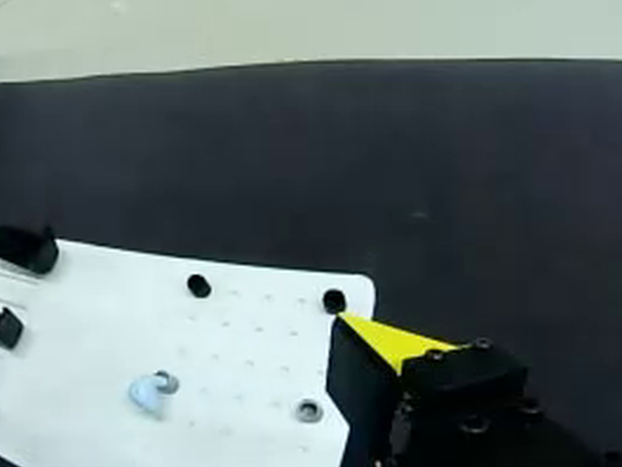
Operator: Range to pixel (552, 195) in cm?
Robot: approximately 29.1 cm
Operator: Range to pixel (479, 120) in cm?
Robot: approximately 33.1 cm
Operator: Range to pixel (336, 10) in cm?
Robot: approximately 165.9 cm
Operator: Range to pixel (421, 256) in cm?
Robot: approximately 28.8 cm
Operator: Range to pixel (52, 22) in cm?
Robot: approximately 204.9 cm
